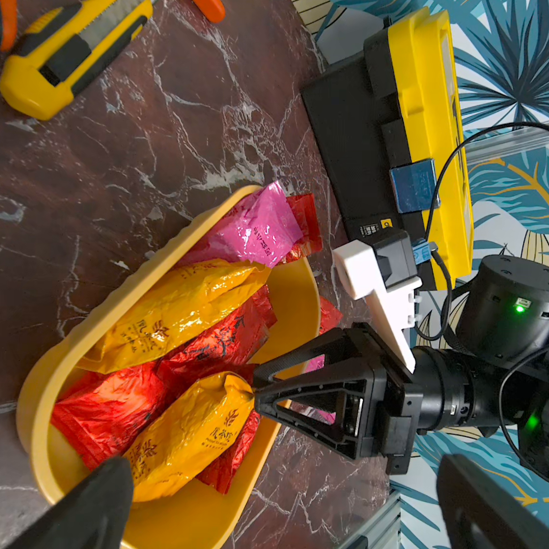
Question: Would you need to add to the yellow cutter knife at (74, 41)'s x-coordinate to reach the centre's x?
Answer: yes

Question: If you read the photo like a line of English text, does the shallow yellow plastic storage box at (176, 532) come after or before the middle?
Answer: before

